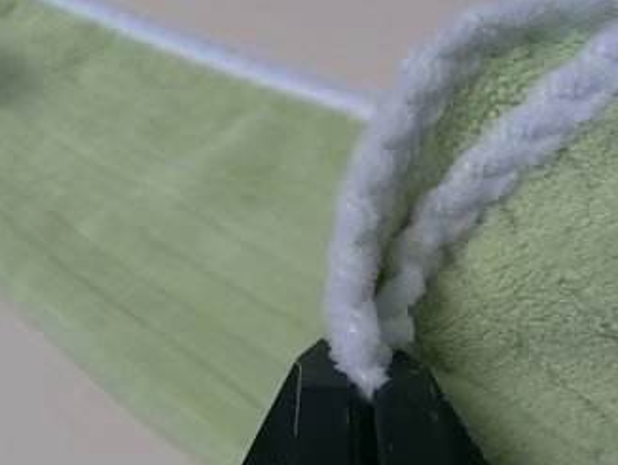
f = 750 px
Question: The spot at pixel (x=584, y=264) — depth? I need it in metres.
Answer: I'd say 0.132m.

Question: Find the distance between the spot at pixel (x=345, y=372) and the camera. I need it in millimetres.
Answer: The spot at pixel (x=345, y=372) sits about 112mm away.

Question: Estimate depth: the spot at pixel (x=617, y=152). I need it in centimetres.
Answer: Maybe 14.1cm.

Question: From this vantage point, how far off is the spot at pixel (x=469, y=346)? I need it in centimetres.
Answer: The camera is 13.8cm from the spot at pixel (x=469, y=346).

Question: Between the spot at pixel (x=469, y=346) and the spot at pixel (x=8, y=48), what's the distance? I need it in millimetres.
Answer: approx 297mm

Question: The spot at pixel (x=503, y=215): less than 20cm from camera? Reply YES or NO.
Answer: YES.

